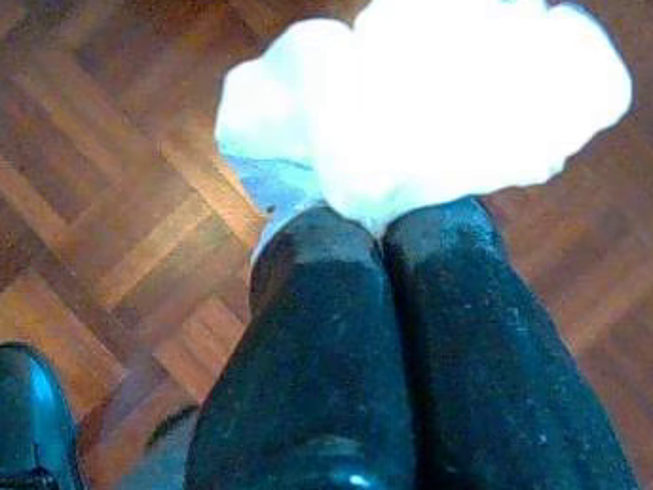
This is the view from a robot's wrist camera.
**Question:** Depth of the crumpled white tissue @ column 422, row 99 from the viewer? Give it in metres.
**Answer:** Around 0.083 m

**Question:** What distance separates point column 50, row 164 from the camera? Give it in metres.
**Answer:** Around 0.681 m

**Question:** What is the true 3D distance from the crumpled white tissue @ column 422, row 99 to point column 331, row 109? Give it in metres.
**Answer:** Around 0.010 m

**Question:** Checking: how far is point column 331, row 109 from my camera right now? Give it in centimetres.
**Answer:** Around 8.4 cm

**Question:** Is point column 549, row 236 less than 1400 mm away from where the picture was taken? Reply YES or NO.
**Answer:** YES

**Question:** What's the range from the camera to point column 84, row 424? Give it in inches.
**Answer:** Around 26.9 in

